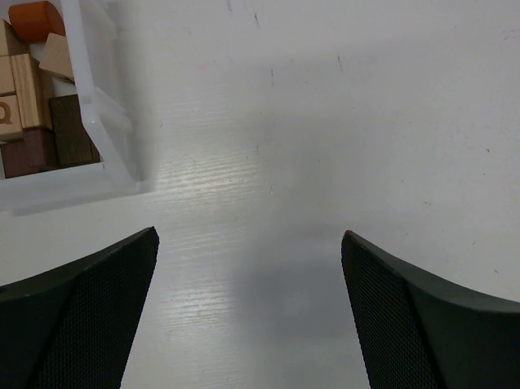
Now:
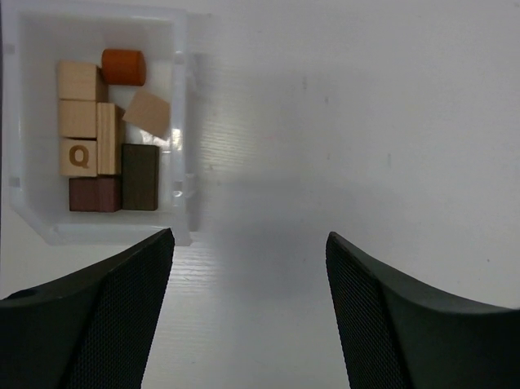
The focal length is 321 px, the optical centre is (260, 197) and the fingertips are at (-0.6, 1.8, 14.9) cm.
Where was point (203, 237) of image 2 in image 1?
[153, 186]
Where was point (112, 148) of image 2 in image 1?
[32, 99]
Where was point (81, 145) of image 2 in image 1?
[1, 102]
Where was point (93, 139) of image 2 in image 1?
[12, 93]
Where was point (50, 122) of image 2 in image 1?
out of view
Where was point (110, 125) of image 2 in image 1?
[27, 76]
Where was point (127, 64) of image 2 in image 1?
[34, 13]
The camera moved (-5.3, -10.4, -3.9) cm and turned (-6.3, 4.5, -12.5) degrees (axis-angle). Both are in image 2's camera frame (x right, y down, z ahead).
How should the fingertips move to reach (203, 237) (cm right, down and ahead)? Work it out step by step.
Match in image 1: (153, 186)
Lens distortion: small
Without the rotation = (153, 186) rotated by (6.3, -4.5, 12.5) degrees = (132, 123)
Parallax in y = 123 - 237 = -114 px
Pixels from centre = 123 - 197 = -74 px
Depth = (focal length * move down - pixels from centre * move ahead) / parallax = (321 * (-10.4) - (-74) * (-3.9)) / (-114) = (-3338.4 - 288.6) / (-114) = -3627 / (-114) = 31.8 cm
Right of the camera = (x - centre x) * depth / focal length = (203 - 260) * 31.8 / 321 = -5.6 cm
Down from the camera = (y - centre y) * depth / focal length = (237 - 197) * 31.8 / 321 = 4.0 cm
Offset = (right, down, depth) - fingertips = (-5.6, 4.0, 31.8) - (-0.6, 1.8, 14.9) = (-5.0, 2.2, 16.9) cm
Would the fingertips close on that exact spot? no
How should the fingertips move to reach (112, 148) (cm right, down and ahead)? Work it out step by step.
Match in image 1: (32, 99)
Lens distortion: small
Without the rotation = (32, 99) rotated by (6.3, -4.5, 12.5) degrees = (13, -5)
Parallax in y = -5 - 148 = -153 px
Pixels from centre = -5 - 197 = -202 px
Depth = (focal length * move down - pixels from centre * move ahead) / parallax = (321 * (-10.4) - (-202) * (-3.9)) / (-153) = (-3338.4 - 787.8) / (-153) = -4126.2 / (-153) = 27.0 cm
Right of the camera ~ -12.6 cm
Down from the camera ~ -4.2 cm
Offset = (right, down, depth) - fingertips = (-12.6, -4.2, 27.0) - (-0.6, 1.8, 14.9) = (-12.0, -6.0, 12.1) cm
Would the fingertips close on that exact spot? no
